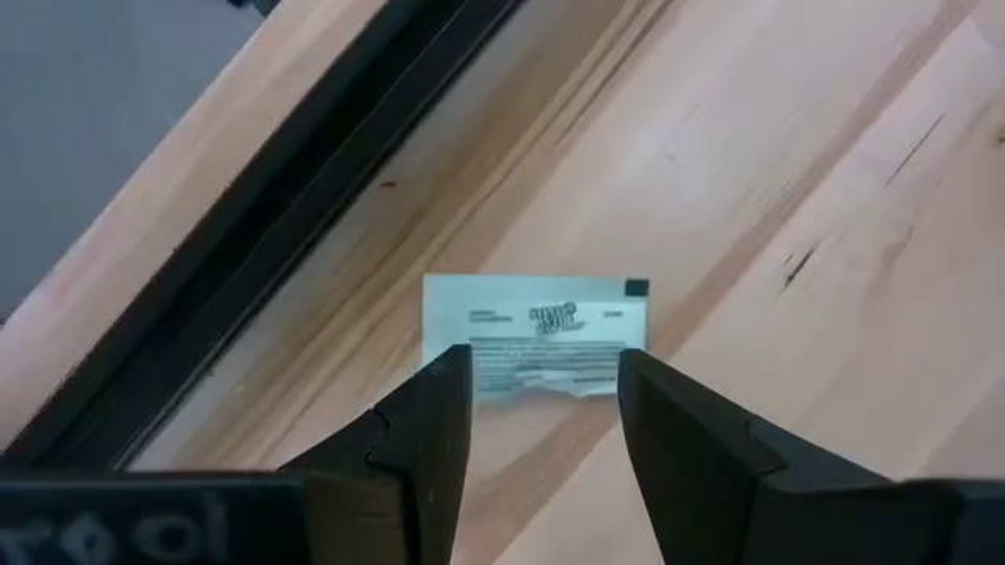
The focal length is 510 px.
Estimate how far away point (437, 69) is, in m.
0.139
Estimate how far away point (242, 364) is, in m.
0.142
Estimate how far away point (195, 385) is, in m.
0.141
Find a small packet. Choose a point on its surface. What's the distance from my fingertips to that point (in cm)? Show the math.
Where the fingertips would meet: pixel (553, 376), depth ≈ 11.0 cm
Small packet: pixel (550, 327), depth ≈ 14.7 cm
Forward = object depth − fingertip depth = 14.7 − 11.0 = 3.7 cm
Right of the fingertips ≈ 0.3 cm
Down from the fingertips ≈ -0.7 cm
Distance = √(forward² + right² + down²) = √(3.7² + 0.3² + (-0.7)²) = 3.8 cm
